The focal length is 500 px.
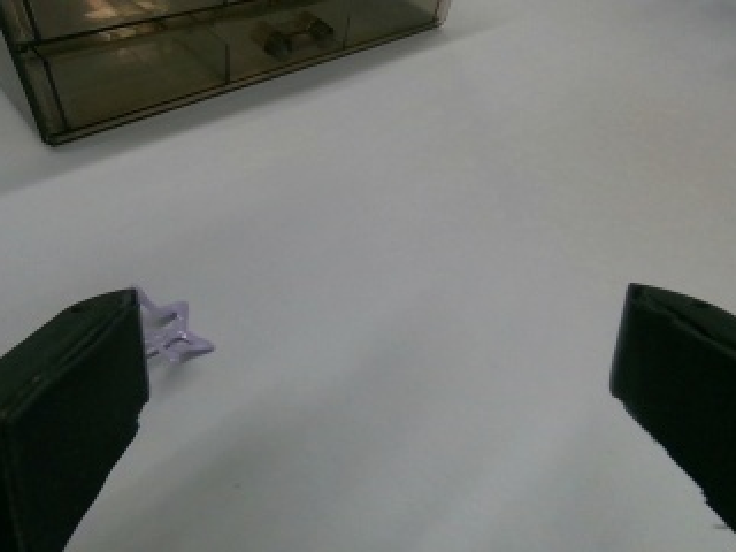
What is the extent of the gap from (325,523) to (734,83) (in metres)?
0.371

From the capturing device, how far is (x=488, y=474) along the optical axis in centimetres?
13.9

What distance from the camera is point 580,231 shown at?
21.3 centimetres

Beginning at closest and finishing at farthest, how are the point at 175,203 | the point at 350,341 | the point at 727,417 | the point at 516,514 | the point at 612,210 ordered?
the point at 727,417 < the point at 516,514 < the point at 350,341 < the point at 175,203 < the point at 612,210

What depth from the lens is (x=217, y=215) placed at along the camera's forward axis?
178mm

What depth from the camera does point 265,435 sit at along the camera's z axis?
13.2cm

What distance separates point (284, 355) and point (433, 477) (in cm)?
5.4

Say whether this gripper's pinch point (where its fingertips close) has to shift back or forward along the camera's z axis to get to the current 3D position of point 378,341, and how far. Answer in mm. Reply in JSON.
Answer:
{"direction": "forward", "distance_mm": 45}

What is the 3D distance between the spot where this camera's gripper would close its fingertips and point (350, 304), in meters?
0.052

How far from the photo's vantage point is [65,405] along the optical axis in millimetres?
64

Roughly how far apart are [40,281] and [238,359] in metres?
0.067

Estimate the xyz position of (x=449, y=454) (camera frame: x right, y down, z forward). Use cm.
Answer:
(2.2, 4.9, 14.1)

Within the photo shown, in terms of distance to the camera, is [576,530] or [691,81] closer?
[576,530]

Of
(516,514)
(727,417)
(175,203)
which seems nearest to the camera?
(727,417)

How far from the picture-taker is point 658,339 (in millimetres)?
79

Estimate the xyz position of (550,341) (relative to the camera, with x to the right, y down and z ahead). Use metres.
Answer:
(0.061, 0.022, 0.173)

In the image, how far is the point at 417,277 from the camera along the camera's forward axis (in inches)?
7.03

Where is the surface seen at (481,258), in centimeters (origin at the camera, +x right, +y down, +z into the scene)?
(4.2, -0.6, 19.1)

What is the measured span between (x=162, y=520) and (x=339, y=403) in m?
0.054

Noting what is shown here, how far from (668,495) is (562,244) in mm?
95

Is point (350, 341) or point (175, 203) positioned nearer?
point (350, 341)

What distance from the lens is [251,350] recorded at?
0.483 ft

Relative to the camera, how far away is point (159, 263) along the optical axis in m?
0.159

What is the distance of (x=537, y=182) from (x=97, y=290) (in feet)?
0.600

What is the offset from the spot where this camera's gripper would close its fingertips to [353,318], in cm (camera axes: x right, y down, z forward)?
(-0.5, 0.6, 4.8)

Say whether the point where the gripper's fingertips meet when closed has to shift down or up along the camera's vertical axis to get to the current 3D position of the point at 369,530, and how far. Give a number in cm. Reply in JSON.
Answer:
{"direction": "down", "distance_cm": 5.6}

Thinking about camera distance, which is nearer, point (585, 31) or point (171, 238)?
point (171, 238)
